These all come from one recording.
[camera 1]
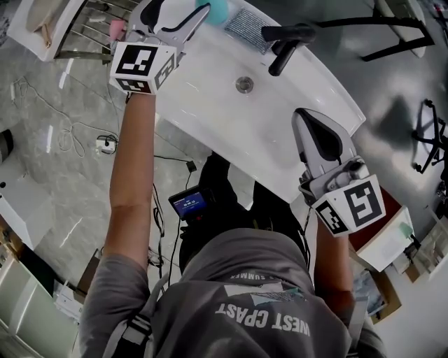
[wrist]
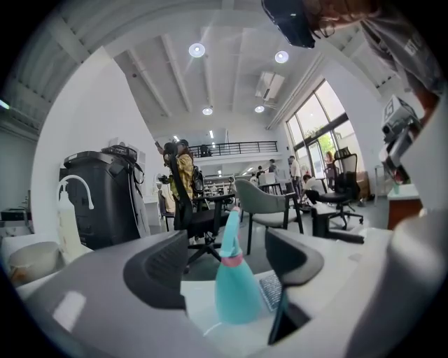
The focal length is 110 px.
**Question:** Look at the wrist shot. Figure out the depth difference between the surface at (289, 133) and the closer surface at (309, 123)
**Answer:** ~1.53 m.

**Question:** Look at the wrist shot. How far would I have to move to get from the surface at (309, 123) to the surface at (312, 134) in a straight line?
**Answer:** ~0.65 m.

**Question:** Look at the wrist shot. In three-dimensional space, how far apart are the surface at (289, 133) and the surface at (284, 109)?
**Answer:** ~1.41 m.

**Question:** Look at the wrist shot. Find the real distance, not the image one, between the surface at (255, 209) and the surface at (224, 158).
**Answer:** ~5.76 m.

